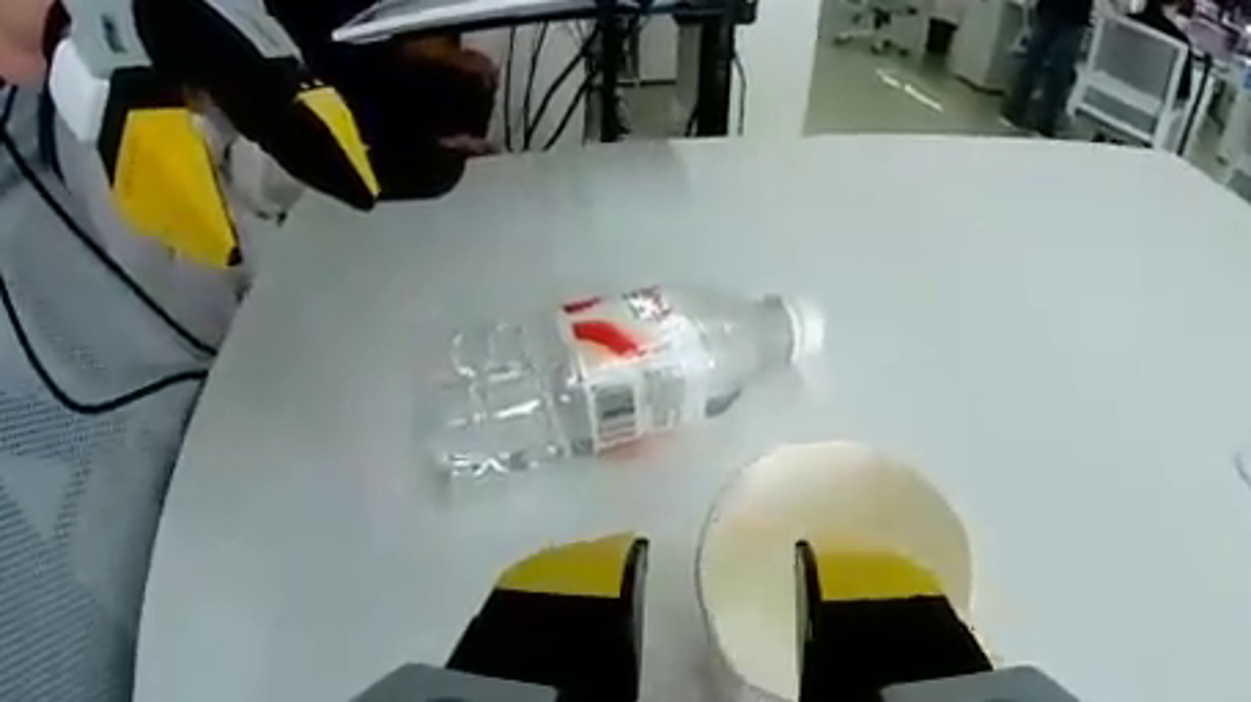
Query: Is the bottle small enough across to fit a 3.4 centimetres opening? (Y/N)
Result: N.
Query: Give me the range from the camera to the bottle. (in cm) No need to be exact. Tell me briefly.
Result: The camera is 20 centimetres from the bottle.
